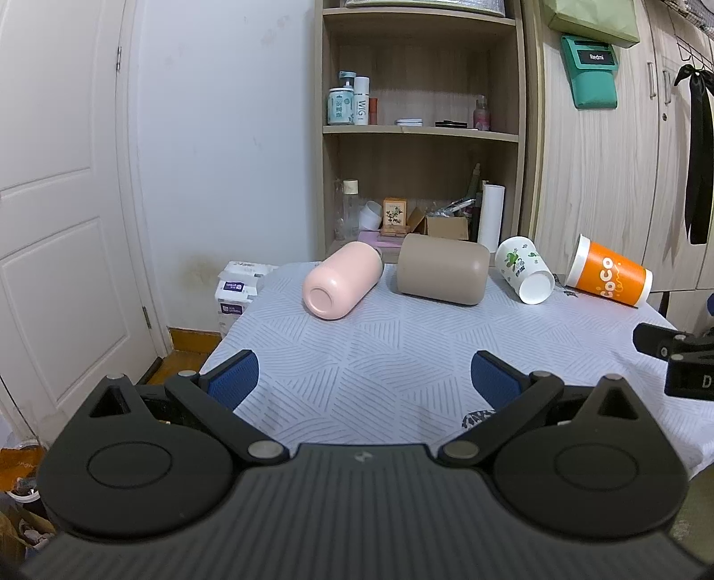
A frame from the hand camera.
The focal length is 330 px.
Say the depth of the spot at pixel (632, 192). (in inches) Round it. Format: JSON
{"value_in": 24}
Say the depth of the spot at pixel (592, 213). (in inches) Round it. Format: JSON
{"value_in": 26}
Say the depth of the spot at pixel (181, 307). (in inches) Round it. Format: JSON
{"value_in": 53}
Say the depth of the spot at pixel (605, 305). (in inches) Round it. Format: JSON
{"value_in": 15}
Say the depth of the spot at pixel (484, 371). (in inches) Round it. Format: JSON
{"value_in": 5}
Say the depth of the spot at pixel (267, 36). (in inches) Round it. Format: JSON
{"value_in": 36}
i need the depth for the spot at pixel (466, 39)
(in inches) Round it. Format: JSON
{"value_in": 28}
